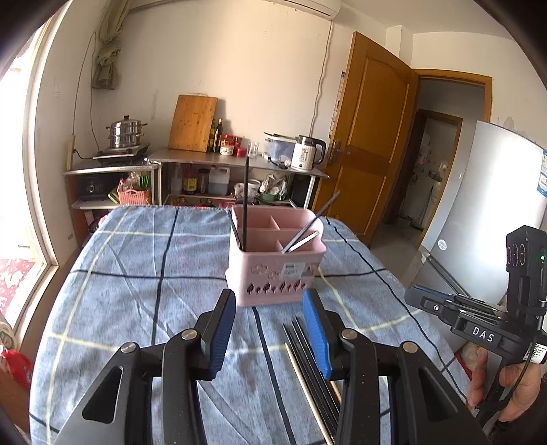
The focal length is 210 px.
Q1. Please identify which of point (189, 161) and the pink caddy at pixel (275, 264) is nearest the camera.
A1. The pink caddy at pixel (275, 264).

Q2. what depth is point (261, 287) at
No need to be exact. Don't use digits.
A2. Thirty-four centimetres.

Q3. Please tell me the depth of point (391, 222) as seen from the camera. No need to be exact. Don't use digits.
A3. Three hundred eleven centimetres.

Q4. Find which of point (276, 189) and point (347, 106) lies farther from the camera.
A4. Point (276, 189).

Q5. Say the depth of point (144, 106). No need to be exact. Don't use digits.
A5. One hundred seventeen centimetres.

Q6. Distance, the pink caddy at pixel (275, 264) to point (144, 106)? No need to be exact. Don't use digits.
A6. One hundred sixty-nine centimetres.

